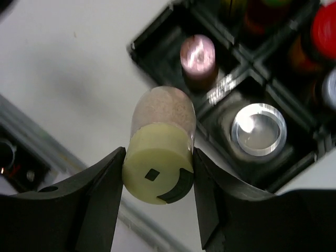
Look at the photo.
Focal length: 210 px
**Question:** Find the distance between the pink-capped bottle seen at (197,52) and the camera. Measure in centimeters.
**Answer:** approx. 26.8 centimeters

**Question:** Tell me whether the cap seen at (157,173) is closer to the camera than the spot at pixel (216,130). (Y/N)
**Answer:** Y

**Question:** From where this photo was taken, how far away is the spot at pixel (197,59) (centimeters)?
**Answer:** approx. 26.8 centimeters

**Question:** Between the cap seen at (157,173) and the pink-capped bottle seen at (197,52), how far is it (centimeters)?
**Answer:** approx. 19.7 centimeters

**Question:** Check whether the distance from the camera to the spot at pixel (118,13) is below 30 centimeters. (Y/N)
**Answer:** N

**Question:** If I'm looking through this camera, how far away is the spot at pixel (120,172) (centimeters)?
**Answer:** approx. 12.0 centimeters

